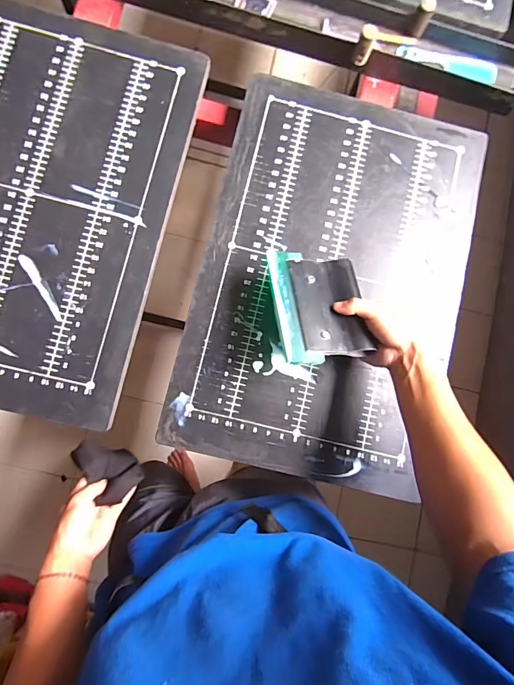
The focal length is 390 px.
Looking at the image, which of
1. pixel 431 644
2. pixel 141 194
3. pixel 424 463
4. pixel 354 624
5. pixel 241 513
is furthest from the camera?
pixel 141 194

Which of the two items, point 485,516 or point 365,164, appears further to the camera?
point 365,164

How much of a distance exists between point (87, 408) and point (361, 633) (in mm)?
430

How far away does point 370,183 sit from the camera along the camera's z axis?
63.0 centimetres

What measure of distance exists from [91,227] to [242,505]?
46.1 centimetres

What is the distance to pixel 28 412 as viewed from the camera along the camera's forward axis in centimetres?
55.3

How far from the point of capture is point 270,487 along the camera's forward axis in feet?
2.297

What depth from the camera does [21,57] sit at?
1.977 ft

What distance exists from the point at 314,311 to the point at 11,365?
1.400ft

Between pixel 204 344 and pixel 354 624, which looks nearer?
pixel 354 624

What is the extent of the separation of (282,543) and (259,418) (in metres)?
0.187

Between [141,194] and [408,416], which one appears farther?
[141,194]

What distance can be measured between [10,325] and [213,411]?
12.34 inches

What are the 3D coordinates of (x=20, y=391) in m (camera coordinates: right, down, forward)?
(-0.329, 0.069, 0.549)

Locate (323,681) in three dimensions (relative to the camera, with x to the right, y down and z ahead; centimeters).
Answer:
(4.4, 22.2, 25.7)

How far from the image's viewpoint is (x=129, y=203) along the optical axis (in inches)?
23.19

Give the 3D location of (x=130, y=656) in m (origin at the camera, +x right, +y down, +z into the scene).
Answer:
(-0.102, 0.255, 0.319)

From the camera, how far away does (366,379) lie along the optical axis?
1.935ft

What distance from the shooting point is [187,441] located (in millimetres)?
562

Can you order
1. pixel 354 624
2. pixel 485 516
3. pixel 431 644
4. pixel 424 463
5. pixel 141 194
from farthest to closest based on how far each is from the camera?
1. pixel 141 194
2. pixel 424 463
3. pixel 485 516
4. pixel 354 624
5. pixel 431 644

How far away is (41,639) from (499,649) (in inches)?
17.15

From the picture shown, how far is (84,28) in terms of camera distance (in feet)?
2.040

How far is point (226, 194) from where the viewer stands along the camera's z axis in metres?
0.609
